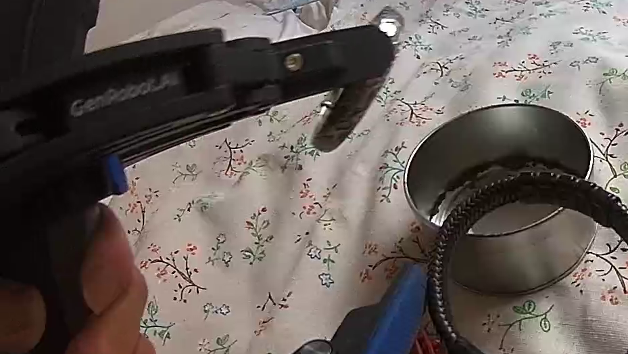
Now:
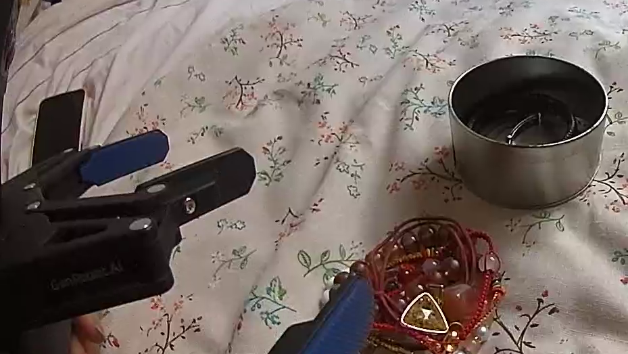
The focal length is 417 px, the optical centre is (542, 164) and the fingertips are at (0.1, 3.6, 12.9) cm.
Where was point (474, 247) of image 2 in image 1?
out of view
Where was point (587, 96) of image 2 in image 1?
[571, 159]
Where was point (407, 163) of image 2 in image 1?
[381, 245]
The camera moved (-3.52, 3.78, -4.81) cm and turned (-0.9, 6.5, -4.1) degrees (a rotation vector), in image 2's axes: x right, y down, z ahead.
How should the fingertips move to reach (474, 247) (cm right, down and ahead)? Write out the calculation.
In image 1: out of view, so can't triangulate
Depth by eye ≈ 21.0 cm
Right of the camera = (x − centre x) × depth ÷ focal length = (474 − 542) × 21.0 ÷ 417 = -3.4 cm
Down from the camera = (y − centre y) × depth ÷ focal length = (247 − 164) × 21.0 ÷ 417 = 4.2 cm
Offset = (right, down, depth) − fingertips = (-3.4, 4.2, 21.0) − (0.1, 3.6, 12.9) = (-3.5, 0.6, 8.1) cm
Would closing now pinch that exact spot? no
